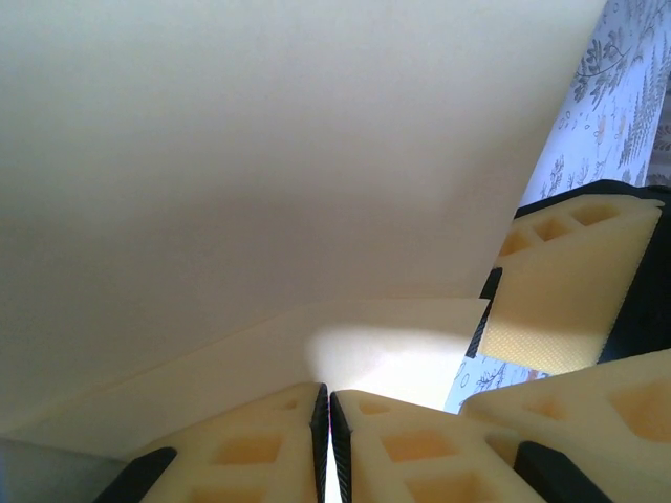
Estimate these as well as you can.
Distance of the surface at (168, 294) from the lens? Tell me briefly. Answer: Around 6.2cm.
Checking: how far is the surface at (239, 21) from the surface at (406, 420)? Tell me briefly. Answer: approx 6.9cm
Which one's nearer, the surface at (239, 21) or the surface at (625, 270)? Tell me briefly. Answer: The surface at (239, 21) is closest.
What depth would a depth sensor at the camera report for the surface at (406, 420)? Tell me briefly. Answer: That's 7.2cm.
Please tell me the depth of the surface at (325, 331) as seen from the camera. Tell me briefly. Answer: Somewhere near 8.8cm.
From where this photo was taken, how far away is the surface at (319, 275)? Tell me briefly. Answer: Depth: 8.3cm.
